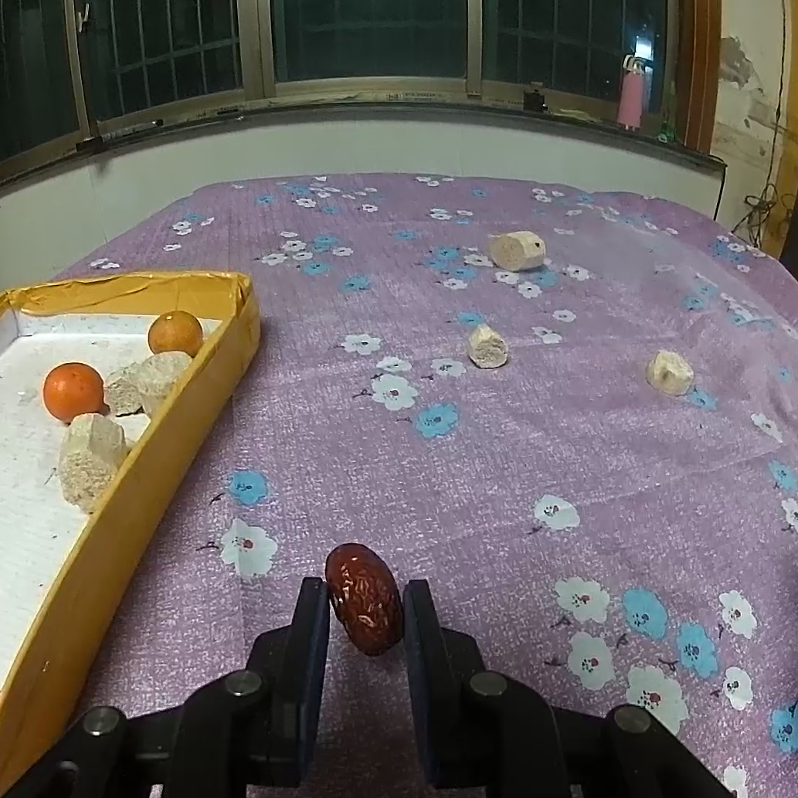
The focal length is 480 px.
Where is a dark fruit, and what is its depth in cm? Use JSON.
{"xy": [363, 593], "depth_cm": 11.1}
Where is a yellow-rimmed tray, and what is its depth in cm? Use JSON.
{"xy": [3, 582], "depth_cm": 15.0}
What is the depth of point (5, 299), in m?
0.267
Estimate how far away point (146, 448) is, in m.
0.153
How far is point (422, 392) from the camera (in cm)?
23.0
